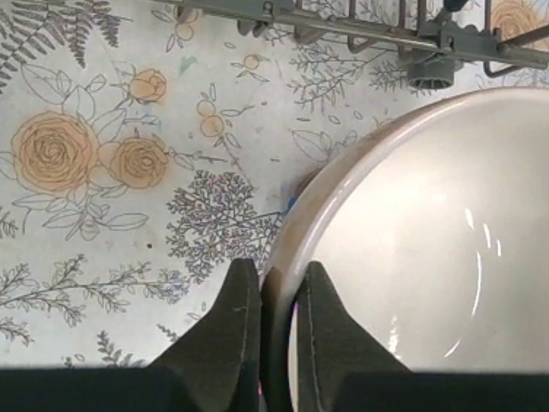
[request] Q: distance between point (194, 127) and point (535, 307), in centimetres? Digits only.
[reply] 20.3
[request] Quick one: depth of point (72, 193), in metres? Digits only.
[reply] 0.312
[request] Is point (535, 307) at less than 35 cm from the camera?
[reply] yes
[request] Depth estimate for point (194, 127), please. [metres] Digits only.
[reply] 0.332
